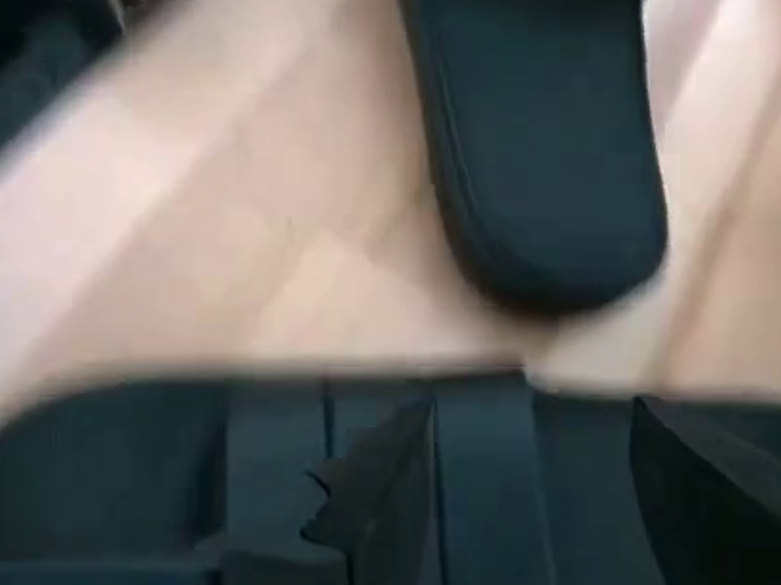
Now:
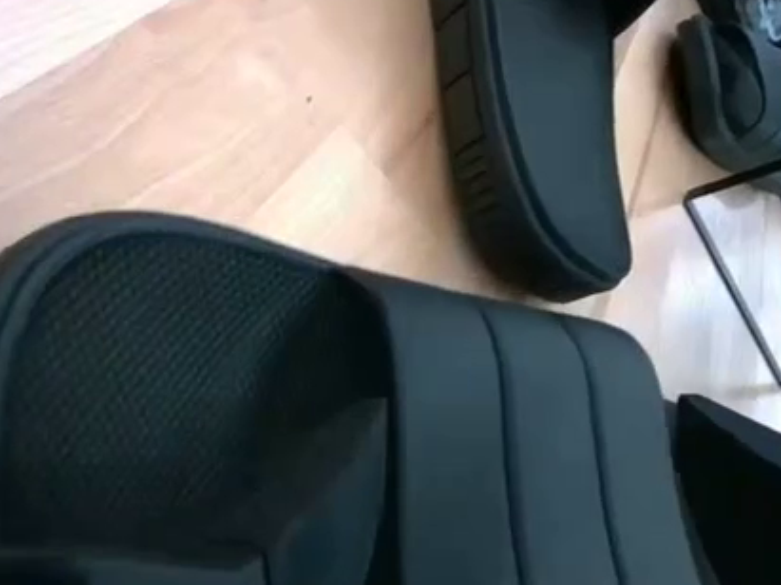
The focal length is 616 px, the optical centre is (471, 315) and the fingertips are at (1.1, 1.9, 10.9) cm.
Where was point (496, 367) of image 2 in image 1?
[325, 444]
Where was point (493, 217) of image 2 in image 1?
[475, 265]
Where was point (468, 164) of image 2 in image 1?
[449, 223]
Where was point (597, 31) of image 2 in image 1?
[618, 7]
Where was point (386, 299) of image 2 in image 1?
[232, 413]
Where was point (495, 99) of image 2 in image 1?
[447, 151]
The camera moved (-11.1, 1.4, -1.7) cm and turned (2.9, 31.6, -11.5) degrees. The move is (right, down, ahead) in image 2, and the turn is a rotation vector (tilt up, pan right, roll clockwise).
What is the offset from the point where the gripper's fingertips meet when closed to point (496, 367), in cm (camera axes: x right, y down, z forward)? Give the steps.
In image 1: (325, 444)
Lens distortion: small
Corrected for the turn = (325, 444) rotated by (-2.9, -31.6, 11.5) degrees = (-190, 446)
Disparity in x = -190 - 496 = -686 px
Pixels from centre = -190 - 471 = -661 px
Depth = (focal length * move right - pixels from centre * move ahead) / disparity = (616 * (-11.1) - (-661) * (-1.7)) / (-686) = (-6837.6 - 1123.7) / (-686) = -7961.3 / (-686) = 11.6 cm
Right of the camera = (x - centre x) * depth / focal length = (496 - 471) * 11.6 / 616 = 0.5 cm
Down from the camera = (y - centre y) * depth / focal length = (367 - 315) * 11.6 / 616 = 1.0 cm
Offset = (right, down, depth) - fingertips = (0.5, 1.0, 11.6) - (1.1, 1.9, 10.9) = (-0.6, -0.9, 0.7) cm
If I closed now, would that point be between the fingertips? maybe
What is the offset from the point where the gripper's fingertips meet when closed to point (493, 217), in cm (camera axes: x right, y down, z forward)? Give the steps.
In image 1: (475, 265)
Lens distortion: small
Corrected for the turn = (475, 265) rotated by (-2.9, -31.6, 11.5) degrees = (110, 255)
Disparity in x = 110 - 493 = -383 px
Pixels from centre = 110 - 471 = -361 px
Depth = (focal length * move right - pixels from centre * move ahead) / disparity = (616 * (-11.1) - (-361) * (-1.7)) / (-383) = (-6837.6 - 613.7) / (-383) = -7451.3 / (-383) = 19.5 cm
Right of the camera = (x - centre x) * depth / focal length = (493 - 471) * 19.5 / 616 = 0.7 cm
Down from the camera = (y - centre y) * depth / focal length = (217 - 315) * 19.5 / 616 = -3.1 cm
Offset = (right, down, depth) - fingertips = (0.7, -3.1, 19.5) - (1.1, 1.9, 10.9) = (-0.4, -5.0, 8.6) cm
If I closed now, would that point be between the fingertips? no
